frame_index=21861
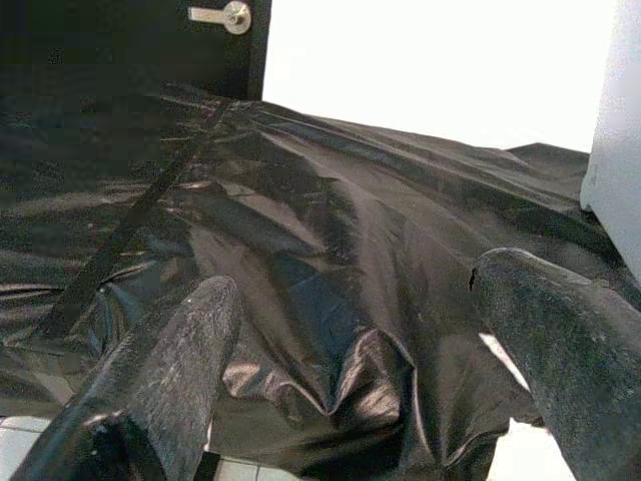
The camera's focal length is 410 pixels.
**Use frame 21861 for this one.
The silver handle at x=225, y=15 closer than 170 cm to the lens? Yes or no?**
yes

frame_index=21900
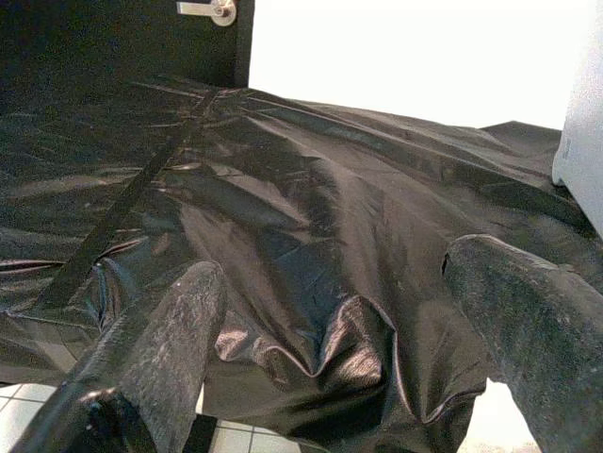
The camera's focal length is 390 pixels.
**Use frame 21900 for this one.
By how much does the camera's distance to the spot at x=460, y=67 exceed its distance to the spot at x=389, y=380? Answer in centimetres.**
60.5

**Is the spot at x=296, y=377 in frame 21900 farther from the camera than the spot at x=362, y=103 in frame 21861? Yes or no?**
no

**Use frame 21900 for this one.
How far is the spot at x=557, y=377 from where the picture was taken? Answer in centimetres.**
6.7

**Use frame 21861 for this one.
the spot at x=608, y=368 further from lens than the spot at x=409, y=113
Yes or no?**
no

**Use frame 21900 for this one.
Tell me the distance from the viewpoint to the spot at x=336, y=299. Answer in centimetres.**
19.5

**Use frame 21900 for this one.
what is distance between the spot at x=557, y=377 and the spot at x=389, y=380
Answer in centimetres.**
12.6

